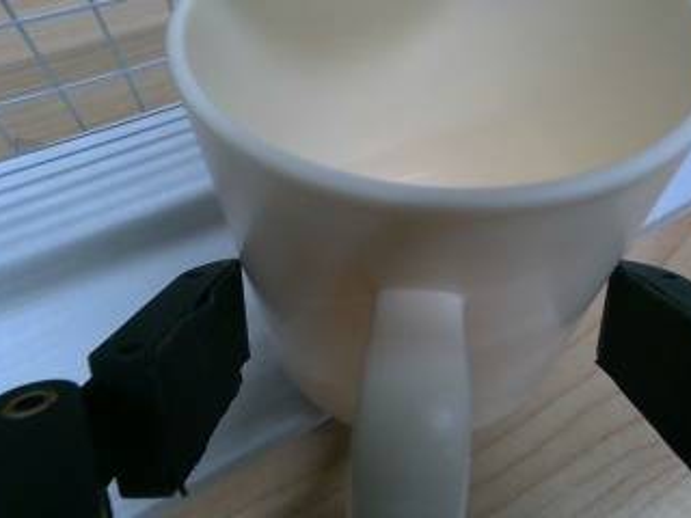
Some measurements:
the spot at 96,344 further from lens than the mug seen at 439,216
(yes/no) Yes.
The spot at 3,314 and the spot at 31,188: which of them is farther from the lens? The spot at 31,188.
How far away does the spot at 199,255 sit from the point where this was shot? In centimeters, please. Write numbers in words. Sixteen centimetres.
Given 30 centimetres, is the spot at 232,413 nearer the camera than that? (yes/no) Yes.
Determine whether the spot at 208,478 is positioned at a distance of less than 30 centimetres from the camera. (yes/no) Yes.
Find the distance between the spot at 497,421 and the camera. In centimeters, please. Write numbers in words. Fourteen centimetres.
